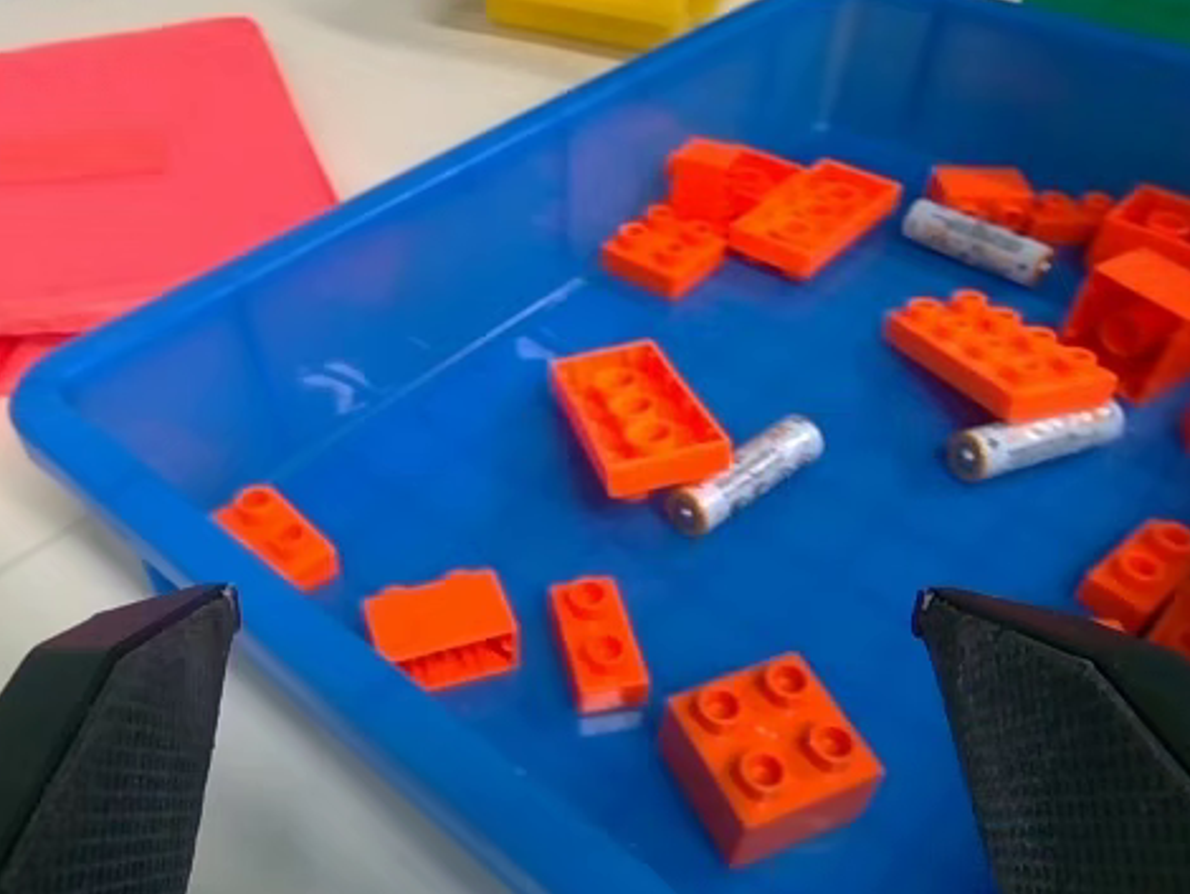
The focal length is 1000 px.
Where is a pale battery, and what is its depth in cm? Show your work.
Location: (983, 452)
Edges: (947, 460), (1123, 425)
Apparent size = √((1123 − 947)² + (460 − 425)²) = 179 px
Real size ≈ 4.9 cm
Depth = focal length × real size / apparent size = 1000 × 4.9 / 179 = 27.4 cm
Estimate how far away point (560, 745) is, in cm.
21.6
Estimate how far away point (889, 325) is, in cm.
30.3
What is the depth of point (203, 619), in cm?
9.7
